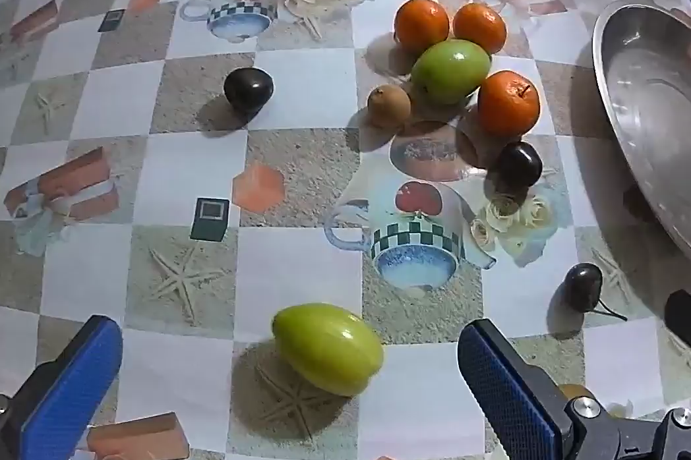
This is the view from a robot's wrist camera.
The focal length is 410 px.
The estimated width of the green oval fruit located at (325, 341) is 3.6 cm.
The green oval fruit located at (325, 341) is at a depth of 16.7 cm.
